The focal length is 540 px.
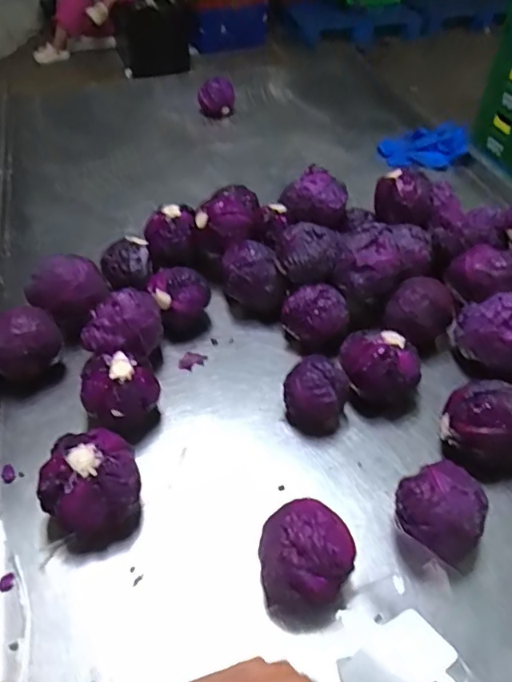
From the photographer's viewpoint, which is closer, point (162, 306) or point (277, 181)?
point (162, 306)

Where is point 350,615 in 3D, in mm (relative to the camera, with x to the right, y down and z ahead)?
(106, 307, 611)

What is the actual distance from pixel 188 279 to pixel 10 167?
723 millimetres

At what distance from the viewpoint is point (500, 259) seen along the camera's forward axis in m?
0.900

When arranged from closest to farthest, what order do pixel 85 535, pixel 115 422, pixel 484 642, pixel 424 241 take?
pixel 484 642
pixel 85 535
pixel 115 422
pixel 424 241

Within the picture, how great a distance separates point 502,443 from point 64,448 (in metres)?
0.553

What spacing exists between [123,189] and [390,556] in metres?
1.024

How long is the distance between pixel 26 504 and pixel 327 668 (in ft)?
1.377

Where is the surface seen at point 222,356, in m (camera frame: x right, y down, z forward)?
(-0.056, 0.025, 0.909)

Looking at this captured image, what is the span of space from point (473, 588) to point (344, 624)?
172 mm

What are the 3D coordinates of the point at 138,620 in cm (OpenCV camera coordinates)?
(-13.4, 32.1, 62.5)

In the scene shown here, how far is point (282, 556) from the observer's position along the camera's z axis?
577 millimetres

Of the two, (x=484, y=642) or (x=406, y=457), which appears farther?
(x=406, y=457)

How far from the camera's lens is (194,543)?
673 mm

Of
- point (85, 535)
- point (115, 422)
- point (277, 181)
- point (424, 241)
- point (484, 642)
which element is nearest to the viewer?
point (484, 642)

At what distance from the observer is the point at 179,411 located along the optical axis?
32.45 inches

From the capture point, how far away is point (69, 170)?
4.286 ft

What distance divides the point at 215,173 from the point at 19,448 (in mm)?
867

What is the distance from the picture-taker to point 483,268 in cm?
89.0

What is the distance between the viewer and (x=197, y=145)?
141.9cm

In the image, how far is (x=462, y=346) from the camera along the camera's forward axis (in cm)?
86.2

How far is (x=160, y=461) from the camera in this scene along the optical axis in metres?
0.753
